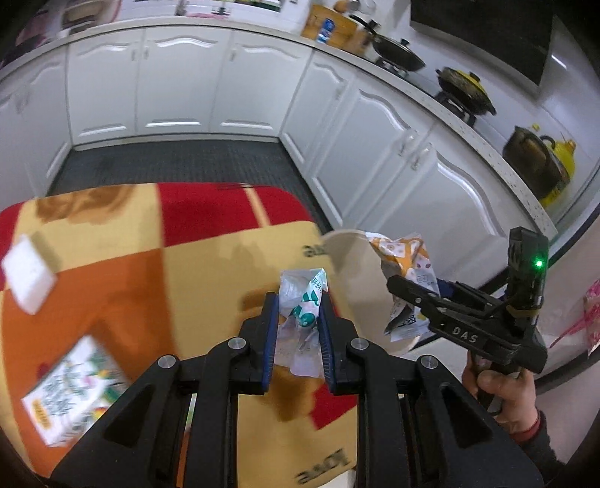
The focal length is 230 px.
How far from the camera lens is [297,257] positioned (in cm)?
28.9

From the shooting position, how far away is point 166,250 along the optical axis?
0.750ft

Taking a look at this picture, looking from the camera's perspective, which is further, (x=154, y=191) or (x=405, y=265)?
(x=154, y=191)

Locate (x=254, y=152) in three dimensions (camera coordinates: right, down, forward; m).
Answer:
(-0.261, -0.569, 1.324)

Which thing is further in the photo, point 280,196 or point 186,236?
point 280,196

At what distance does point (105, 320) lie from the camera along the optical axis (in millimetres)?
158

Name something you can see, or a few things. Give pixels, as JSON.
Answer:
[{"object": "white foam block", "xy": [28, 276]}, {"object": "printed white carton", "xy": [71, 390]}, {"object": "crumpled clear-and-green plastic wrapper", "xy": [303, 297]}]

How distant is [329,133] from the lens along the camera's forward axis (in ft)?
3.238

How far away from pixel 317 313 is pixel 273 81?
4.504 feet

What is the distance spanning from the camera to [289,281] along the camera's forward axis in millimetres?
124

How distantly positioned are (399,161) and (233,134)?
104.6 centimetres

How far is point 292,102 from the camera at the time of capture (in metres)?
1.235

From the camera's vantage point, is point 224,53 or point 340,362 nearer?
point 340,362

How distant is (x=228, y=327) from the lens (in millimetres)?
208

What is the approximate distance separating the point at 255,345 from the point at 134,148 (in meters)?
1.439

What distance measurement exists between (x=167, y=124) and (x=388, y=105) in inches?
45.21

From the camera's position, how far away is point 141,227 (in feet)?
0.759

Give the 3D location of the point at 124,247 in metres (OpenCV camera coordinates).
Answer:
(-0.195, 0.002, 0.208)
